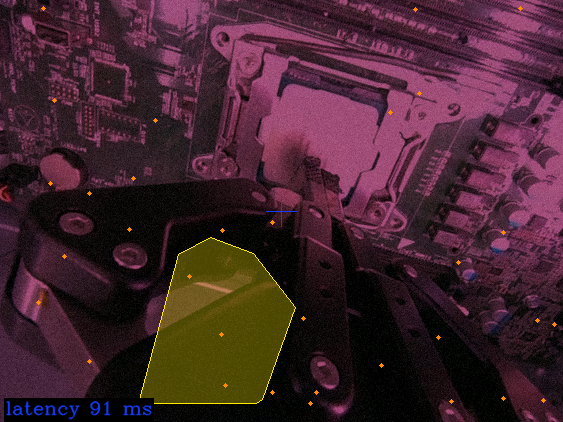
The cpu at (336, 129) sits 15 cm from the camera.
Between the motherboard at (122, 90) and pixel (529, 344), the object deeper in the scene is pixel (529, 344).
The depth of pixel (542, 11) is 13 cm.
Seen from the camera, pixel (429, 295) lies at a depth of 11 cm.
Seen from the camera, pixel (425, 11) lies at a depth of 13 cm.
